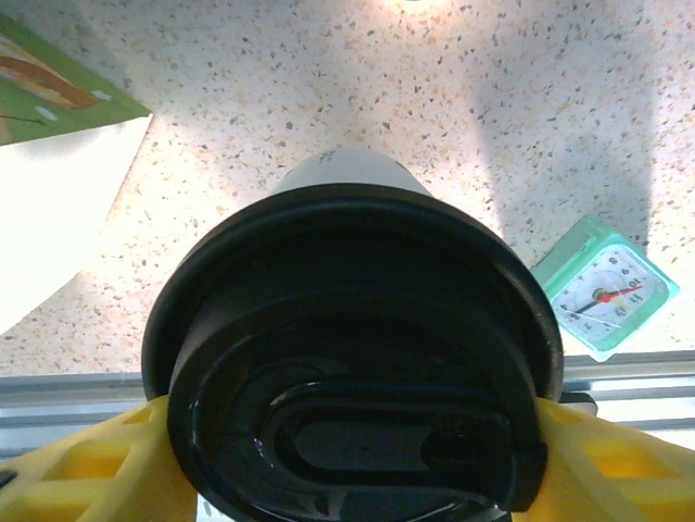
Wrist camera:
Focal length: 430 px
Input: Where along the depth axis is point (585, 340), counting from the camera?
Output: ~23.9 centimeters
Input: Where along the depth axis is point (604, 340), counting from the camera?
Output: ~24.0 centimeters
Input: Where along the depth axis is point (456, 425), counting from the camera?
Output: ~7.4 centimeters
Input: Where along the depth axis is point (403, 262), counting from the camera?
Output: ~6.9 centimeters
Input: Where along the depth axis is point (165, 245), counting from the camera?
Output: ~24.6 centimeters
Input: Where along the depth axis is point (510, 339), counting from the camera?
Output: ~7.1 centimeters
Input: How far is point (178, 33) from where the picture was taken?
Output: ~20.2 centimeters
